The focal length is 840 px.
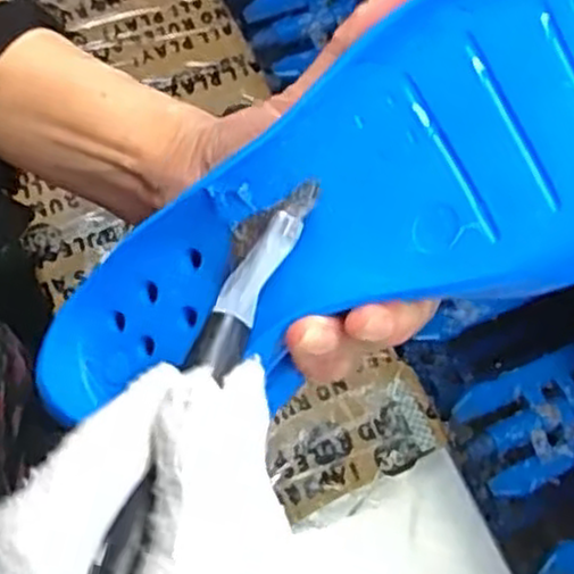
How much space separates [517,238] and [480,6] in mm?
72

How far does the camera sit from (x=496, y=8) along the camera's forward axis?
25.8 cm

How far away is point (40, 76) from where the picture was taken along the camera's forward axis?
1.135ft

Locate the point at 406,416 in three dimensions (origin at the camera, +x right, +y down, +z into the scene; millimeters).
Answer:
(91, 100, 641)

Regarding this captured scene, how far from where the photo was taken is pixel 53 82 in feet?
1.13

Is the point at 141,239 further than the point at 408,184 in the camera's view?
Yes

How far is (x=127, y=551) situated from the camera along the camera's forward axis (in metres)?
0.23

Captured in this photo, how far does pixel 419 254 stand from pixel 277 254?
44 millimetres

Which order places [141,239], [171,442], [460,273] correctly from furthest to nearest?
[141,239] > [460,273] > [171,442]

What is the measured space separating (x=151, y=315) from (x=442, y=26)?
14.4 cm

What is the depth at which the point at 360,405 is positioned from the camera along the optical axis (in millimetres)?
642

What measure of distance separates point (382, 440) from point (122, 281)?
0.36 meters

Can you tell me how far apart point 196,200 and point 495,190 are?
104mm

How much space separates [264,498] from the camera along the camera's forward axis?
0.25 metres

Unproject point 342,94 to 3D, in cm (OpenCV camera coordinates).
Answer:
(1.8, -6.3, 28.3)

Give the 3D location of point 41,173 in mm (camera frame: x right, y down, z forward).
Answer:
(-105, -48, 358)

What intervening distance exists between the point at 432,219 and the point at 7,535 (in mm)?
156

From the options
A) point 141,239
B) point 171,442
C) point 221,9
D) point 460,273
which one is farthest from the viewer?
point 221,9

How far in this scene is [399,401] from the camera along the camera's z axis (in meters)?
0.65

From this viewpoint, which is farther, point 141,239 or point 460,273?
point 141,239

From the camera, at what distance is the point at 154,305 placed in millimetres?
317

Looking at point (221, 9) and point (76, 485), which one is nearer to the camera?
point (76, 485)

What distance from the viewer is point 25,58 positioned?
0.35 metres
